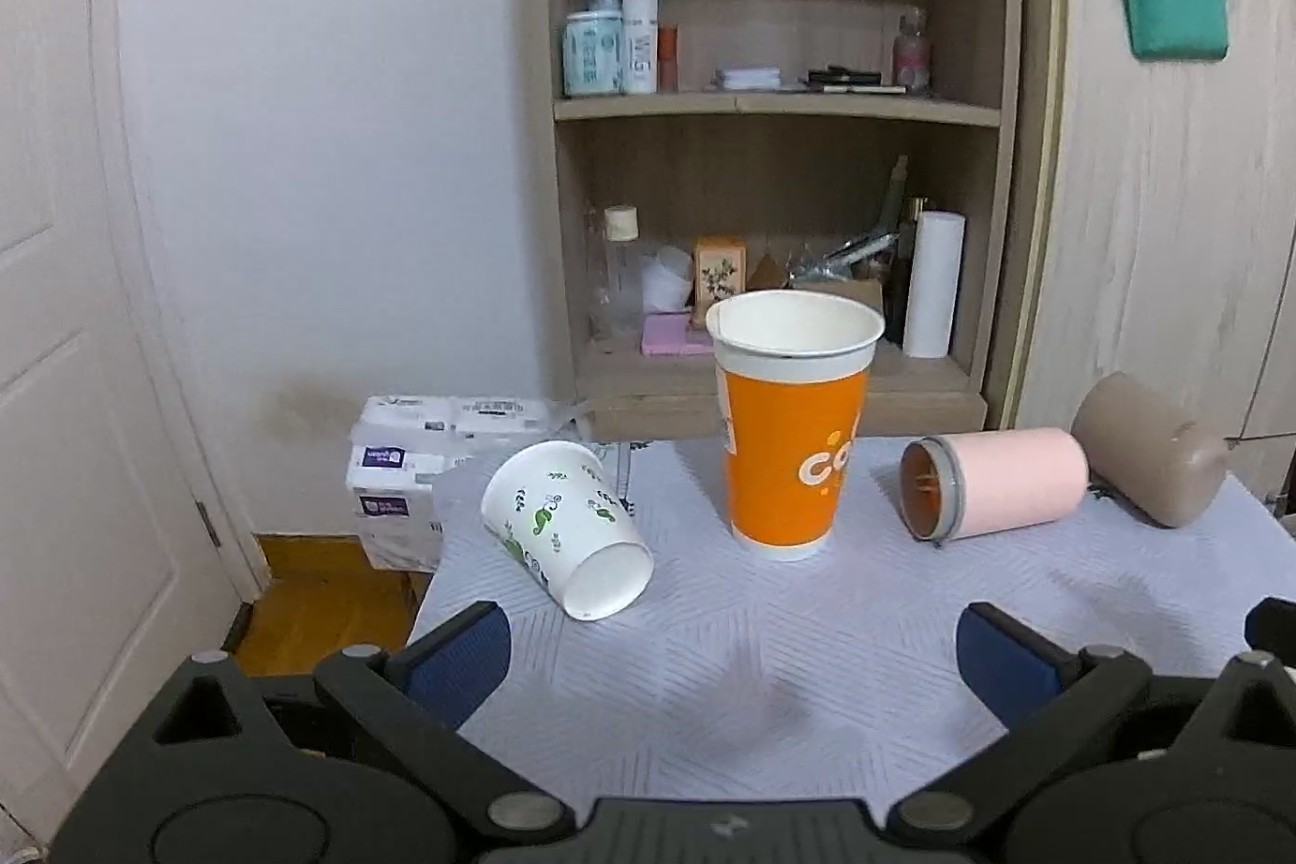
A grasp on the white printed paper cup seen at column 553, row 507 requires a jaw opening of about 2.4 inches.
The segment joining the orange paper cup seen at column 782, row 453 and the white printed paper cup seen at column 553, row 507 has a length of 4.7 inches.
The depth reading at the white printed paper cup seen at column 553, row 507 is 13.6 inches.
